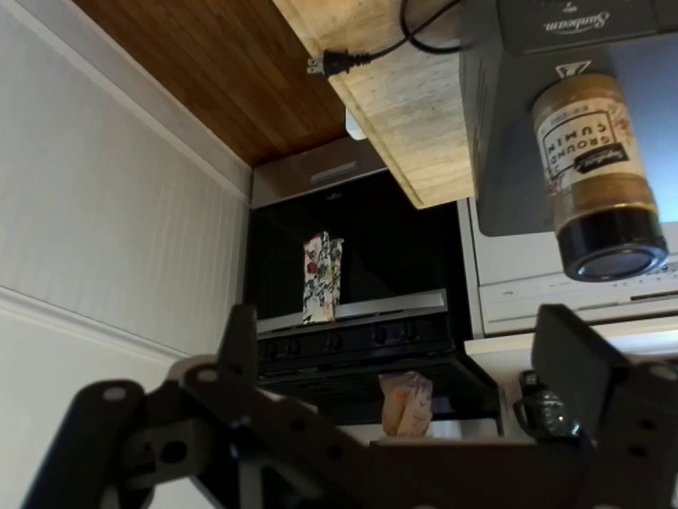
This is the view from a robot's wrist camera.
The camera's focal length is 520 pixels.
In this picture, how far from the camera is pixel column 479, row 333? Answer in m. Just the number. 1.51
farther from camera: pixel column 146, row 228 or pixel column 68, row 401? pixel column 146, row 228
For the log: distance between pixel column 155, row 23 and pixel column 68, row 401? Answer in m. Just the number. 1.12
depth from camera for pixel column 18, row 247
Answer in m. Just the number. 1.22
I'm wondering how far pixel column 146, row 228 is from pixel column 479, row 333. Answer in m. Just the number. 1.06
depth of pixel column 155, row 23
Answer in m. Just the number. 1.55
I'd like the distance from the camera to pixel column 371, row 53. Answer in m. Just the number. 0.54
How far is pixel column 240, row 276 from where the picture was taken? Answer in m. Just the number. 2.00
